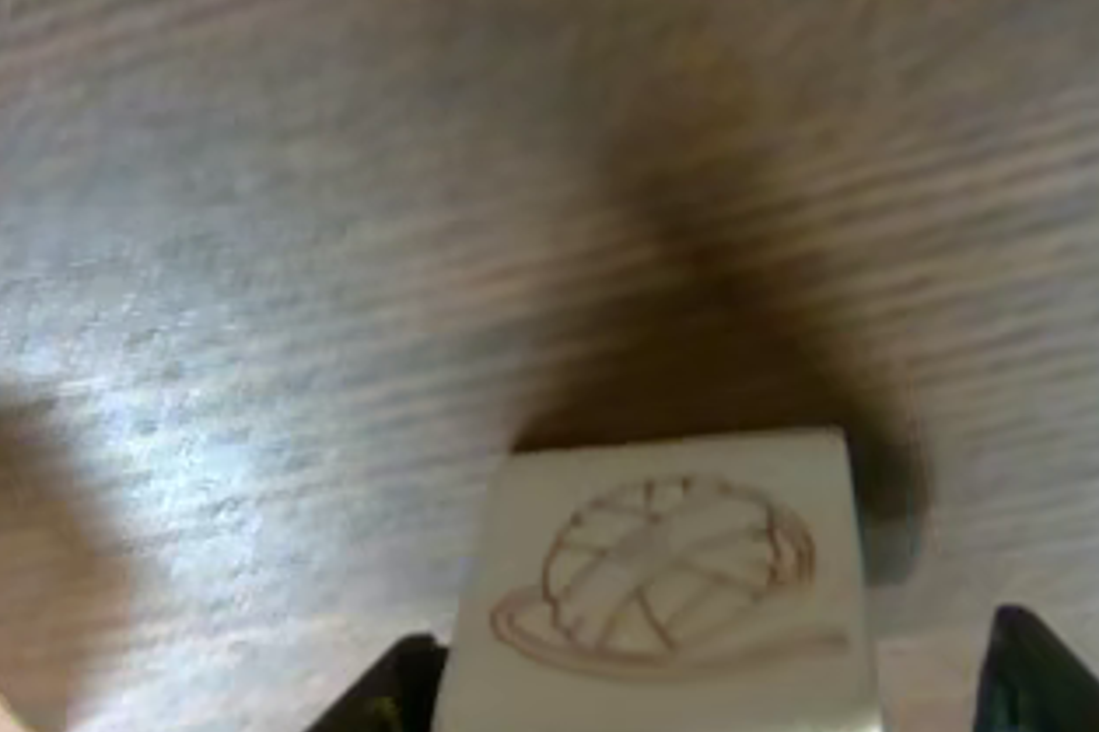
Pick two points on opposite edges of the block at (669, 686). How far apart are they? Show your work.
Actual size ≈ 3.0 cm
Opposite edges: (438, 702), (871, 673)
Size in pixels = √((871 − 438)² + (702 − 673)²) = 434 px
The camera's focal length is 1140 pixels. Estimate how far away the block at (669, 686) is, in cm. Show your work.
Distance = focal length × actual size / size in pixels = 1140 × 3.0 / 434 = 7.9 cm
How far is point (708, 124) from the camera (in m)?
0.083
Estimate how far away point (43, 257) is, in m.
0.091
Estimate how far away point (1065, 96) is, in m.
0.081
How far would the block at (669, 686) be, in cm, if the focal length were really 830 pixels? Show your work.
Distance = focal length × actual size / size in pixels = 830 × 3.0 / 434 = 5.7 cm
